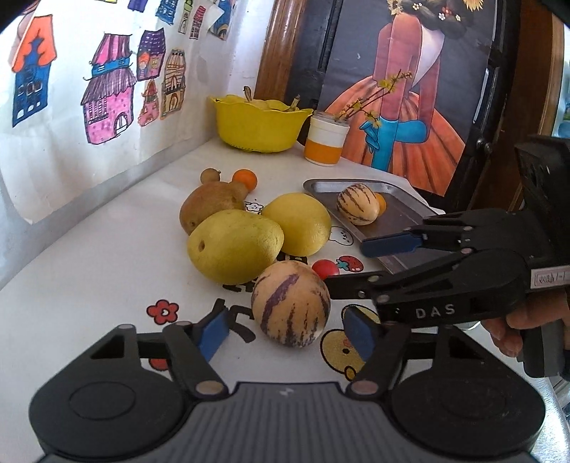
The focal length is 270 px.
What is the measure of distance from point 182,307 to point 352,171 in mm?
485

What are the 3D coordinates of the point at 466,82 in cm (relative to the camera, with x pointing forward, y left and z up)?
(65.7, -65.9, 60.7)

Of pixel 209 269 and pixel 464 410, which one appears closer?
pixel 464 410

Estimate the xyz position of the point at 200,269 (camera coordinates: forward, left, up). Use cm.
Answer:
(16.7, 5.7, -1.4)

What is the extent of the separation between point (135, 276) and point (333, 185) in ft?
1.05

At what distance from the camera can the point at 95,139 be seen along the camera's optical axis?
0.18 metres

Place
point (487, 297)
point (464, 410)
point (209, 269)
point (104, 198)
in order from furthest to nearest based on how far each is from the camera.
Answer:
point (104, 198)
point (209, 269)
point (487, 297)
point (464, 410)

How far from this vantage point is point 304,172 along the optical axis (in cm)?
45.5

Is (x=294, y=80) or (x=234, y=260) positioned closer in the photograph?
(x=234, y=260)

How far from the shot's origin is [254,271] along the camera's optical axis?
177 mm

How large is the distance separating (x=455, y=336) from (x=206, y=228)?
150mm

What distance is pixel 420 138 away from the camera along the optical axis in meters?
0.81

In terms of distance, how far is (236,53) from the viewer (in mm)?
508

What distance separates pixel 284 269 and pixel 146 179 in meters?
0.25

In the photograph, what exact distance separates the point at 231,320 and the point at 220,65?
0.53 m

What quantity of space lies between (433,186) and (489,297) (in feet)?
3.22

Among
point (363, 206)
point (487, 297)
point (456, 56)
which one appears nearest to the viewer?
point (487, 297)

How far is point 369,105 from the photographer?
2.486 feet

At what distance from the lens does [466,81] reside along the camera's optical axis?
656 millimetres

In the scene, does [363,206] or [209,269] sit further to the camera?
[363,206]

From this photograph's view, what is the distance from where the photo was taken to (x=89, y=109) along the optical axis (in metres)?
0.16

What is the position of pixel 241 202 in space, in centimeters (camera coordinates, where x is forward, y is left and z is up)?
(22.3, 3.9, 3.9)

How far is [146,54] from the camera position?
0.652 ft
